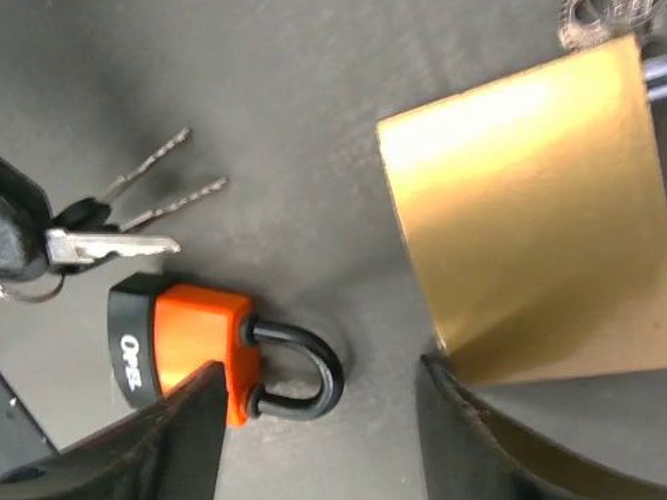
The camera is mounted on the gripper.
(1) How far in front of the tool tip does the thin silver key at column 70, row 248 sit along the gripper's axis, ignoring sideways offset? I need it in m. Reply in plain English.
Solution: Approx. 0.011 meters.
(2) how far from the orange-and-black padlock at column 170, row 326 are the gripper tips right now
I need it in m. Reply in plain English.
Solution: The orange-and-black padlock is 0.047 meters away.
